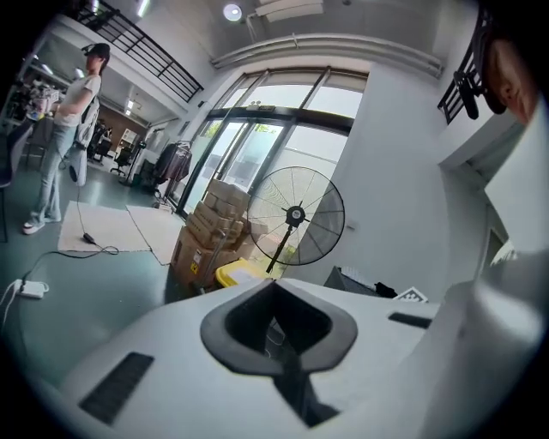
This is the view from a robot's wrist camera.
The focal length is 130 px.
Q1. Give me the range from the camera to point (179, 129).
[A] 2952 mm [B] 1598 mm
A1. [A]

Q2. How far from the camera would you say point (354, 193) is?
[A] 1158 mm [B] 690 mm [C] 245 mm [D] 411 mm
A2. [A]

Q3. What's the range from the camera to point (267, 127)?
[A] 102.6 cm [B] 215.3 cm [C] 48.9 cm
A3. [B]

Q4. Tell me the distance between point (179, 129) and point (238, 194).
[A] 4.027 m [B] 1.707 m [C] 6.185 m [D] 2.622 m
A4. [A]

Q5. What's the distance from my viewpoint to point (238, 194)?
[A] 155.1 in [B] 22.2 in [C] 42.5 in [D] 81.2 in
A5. [C]

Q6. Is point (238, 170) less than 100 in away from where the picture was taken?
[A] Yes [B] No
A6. [A]

